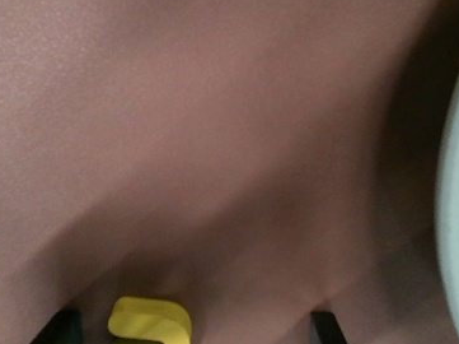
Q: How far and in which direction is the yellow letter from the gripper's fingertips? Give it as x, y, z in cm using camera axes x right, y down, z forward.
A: (-1.3, -0.8, -2.2)
